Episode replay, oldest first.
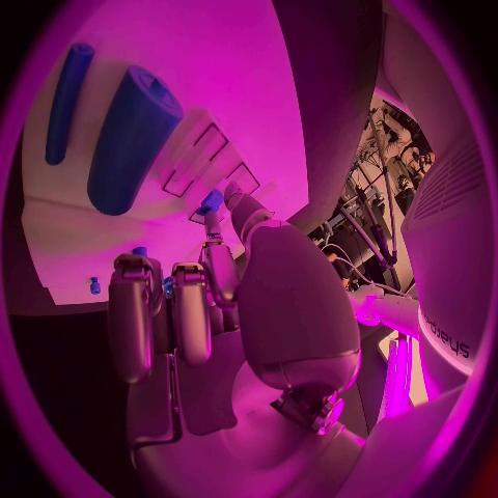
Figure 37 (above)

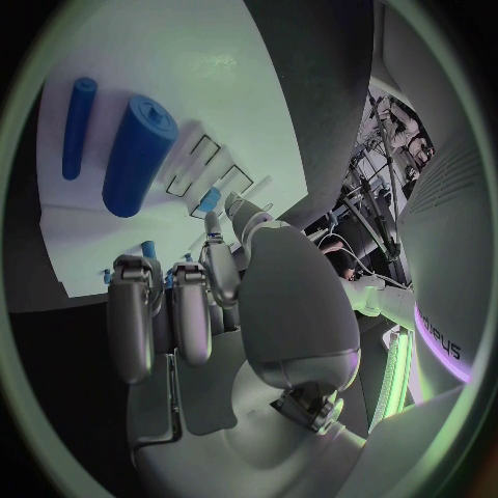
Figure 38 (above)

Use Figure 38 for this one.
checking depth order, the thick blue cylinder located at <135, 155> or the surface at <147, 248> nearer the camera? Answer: the thick blue cylinder located at <135, 155>
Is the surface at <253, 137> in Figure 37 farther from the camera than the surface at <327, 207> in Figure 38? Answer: no
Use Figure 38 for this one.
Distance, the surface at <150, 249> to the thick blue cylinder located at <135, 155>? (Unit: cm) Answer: 11.3 cm
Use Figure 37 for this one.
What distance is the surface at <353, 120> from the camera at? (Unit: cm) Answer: 12.8 cm
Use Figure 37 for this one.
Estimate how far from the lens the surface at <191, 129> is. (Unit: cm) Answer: 7.9 cm
